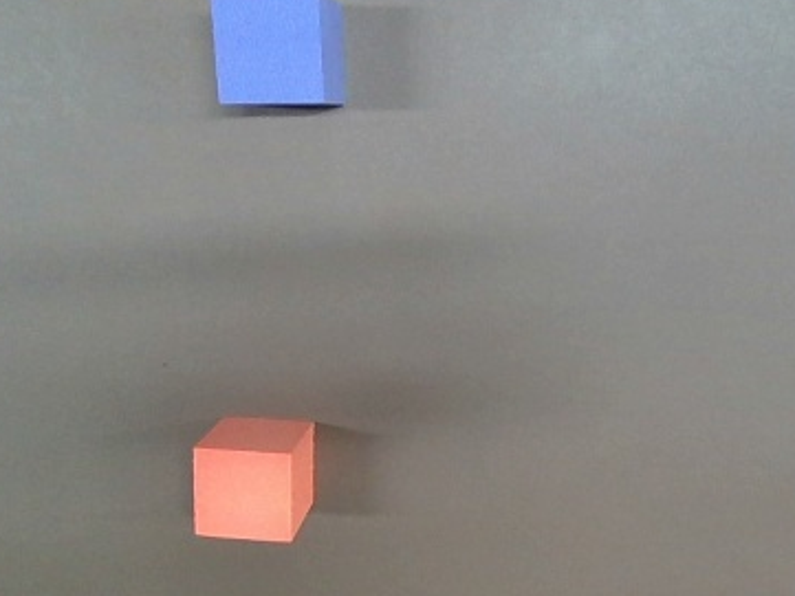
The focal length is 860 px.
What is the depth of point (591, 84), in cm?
52.3
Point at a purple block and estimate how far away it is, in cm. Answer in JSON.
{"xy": [274, 47], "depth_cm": 46.2}
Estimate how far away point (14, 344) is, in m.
0.575
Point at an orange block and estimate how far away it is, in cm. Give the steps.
Pixel: (254, 482)
Endpoints: (254, 418), (254, 539)
Apparent size = 539 - 418 = 121 px
Real size ~ 8.0 cm
Distance = focal length * real size / apparent size = 860 * 8.0 / 121 = 56.9 cm
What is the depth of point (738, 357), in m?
0.565
